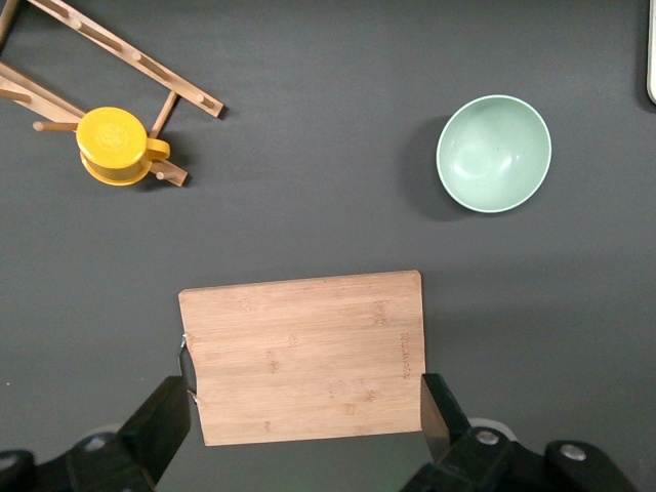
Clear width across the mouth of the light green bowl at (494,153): 0.124 m
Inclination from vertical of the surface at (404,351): 89 deg
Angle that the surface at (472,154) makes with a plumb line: 88 deg
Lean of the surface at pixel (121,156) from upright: 62 deg
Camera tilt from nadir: 10 deg
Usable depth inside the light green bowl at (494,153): 0.038 m
